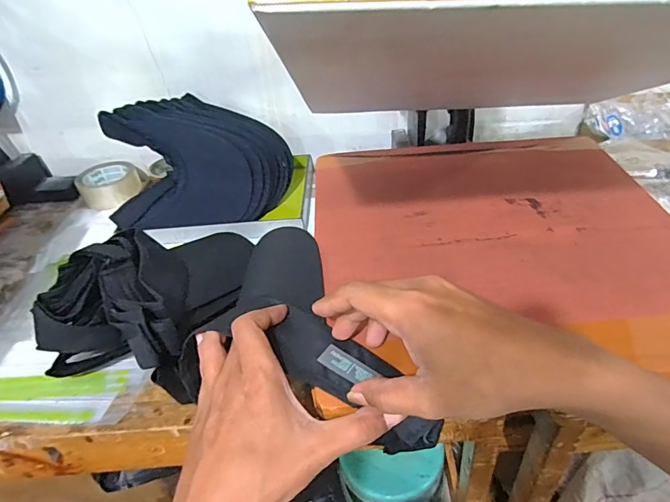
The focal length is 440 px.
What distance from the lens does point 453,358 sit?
24.7cm

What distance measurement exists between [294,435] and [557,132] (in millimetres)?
760

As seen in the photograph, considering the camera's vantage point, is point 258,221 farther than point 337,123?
No

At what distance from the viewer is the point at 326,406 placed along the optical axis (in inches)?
12.57

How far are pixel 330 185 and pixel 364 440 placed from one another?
312 mm

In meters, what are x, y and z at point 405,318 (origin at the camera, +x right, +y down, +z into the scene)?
(0.043, 0.040, 0.259)

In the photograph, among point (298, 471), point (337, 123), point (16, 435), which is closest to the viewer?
point (298, 471)

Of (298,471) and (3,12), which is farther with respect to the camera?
(3,12)

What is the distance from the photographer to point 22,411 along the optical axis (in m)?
0.514

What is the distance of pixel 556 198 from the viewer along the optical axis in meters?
0.475

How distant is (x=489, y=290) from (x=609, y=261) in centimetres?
12.5

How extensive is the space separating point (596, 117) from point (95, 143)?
0.905m

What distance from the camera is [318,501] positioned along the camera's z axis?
993 mm

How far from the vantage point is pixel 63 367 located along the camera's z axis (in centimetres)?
52.5

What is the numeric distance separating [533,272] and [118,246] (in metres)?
0.430

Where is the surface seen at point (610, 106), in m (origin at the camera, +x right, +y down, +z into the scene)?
(0.486, -0.256, 0.724)

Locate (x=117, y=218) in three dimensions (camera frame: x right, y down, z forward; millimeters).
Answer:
(-342, -52, 735)

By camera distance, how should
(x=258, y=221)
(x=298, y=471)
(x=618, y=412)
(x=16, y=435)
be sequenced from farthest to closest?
(x=258, y=221)
(x=16, y=435)
(x=298, y=471)
(x=618, y=412)

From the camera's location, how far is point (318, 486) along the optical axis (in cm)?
102.3

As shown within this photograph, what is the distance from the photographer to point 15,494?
1.091 metres

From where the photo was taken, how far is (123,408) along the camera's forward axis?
0.510 metres

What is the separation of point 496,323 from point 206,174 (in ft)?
1.898

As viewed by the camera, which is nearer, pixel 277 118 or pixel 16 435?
pixel 16 435
